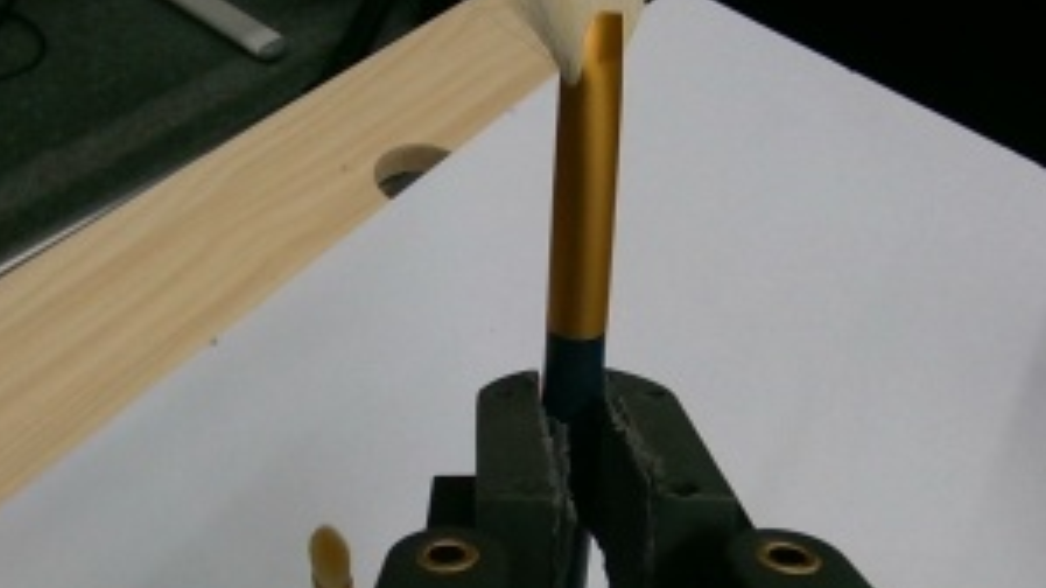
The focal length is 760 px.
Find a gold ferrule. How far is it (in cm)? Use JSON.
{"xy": [589, 117], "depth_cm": 8.6}
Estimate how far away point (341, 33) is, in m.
1.528
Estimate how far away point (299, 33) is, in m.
1.506
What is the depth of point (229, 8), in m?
1.466
